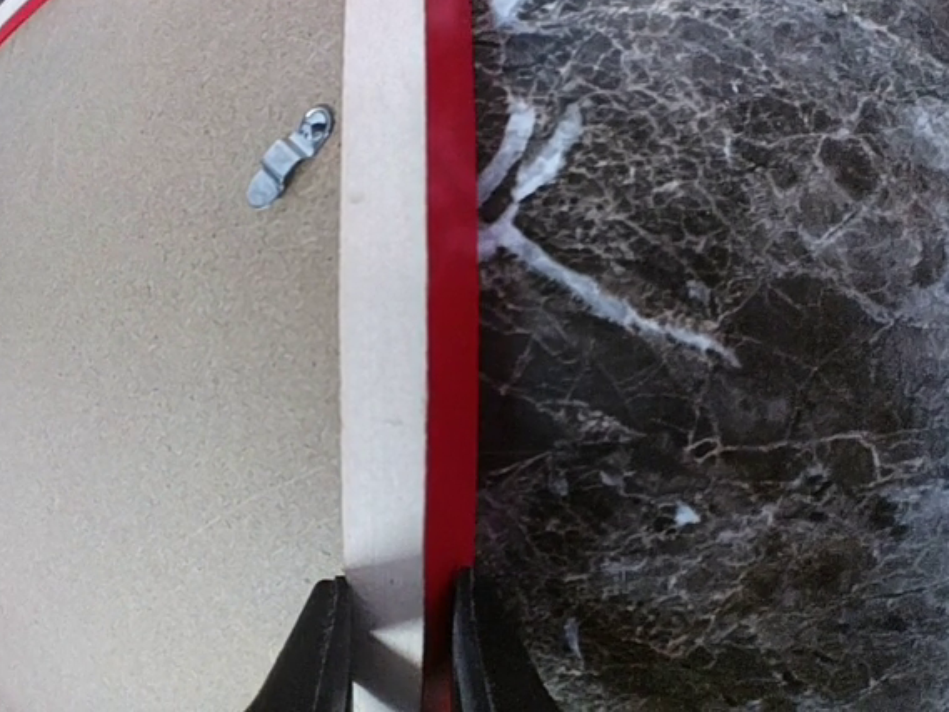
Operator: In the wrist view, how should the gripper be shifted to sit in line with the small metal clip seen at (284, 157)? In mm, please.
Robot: Left: 24 millimeters / up: 68 millimeters
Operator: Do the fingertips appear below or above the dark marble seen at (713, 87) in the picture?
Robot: Below
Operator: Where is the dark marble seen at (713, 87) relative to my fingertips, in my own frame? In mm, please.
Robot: Right: 51 millimeters / up: 86 millimeters / forward: 26 millimeters
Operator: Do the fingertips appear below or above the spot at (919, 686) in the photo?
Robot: Above
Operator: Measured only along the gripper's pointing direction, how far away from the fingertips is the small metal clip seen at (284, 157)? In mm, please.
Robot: About 51 millimeters
